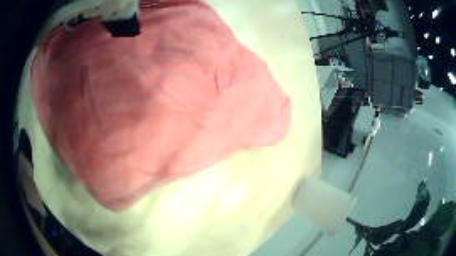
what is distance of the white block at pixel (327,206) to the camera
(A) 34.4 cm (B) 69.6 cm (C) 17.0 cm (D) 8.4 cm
A
